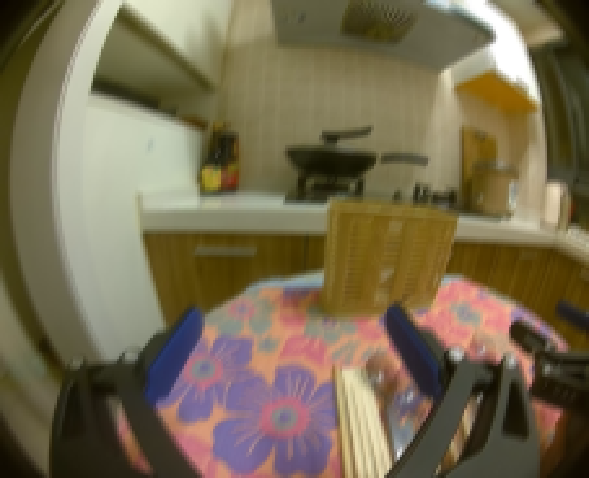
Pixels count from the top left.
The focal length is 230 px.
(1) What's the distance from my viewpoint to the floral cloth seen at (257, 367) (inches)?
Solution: 7.8 inches or so.
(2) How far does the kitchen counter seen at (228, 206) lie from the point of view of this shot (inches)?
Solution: Roughly 18.0 inches.
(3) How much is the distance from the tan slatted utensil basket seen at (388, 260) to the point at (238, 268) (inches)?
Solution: Approximately 13.2 inches.
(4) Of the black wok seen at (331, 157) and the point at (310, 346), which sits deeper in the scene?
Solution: The black wok seen at (331, 157) is the farther one.
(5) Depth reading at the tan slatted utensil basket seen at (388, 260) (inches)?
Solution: Close to 10.4 inches.
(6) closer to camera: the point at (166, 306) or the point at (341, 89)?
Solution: Going with the point at (166, 306).
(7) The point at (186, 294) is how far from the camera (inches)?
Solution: Depth: 20.6 inches.
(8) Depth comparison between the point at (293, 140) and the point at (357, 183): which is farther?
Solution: The point at (293, 140) is the more distant one.
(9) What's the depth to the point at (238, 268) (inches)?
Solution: Looks like 19.4 inches.
